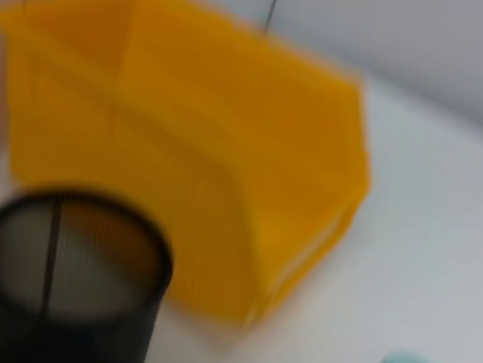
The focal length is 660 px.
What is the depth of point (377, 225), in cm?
52.7
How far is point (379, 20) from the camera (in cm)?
70.2
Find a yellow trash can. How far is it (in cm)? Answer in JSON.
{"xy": [193, 74], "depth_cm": 47.4}
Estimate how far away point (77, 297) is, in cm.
34.0
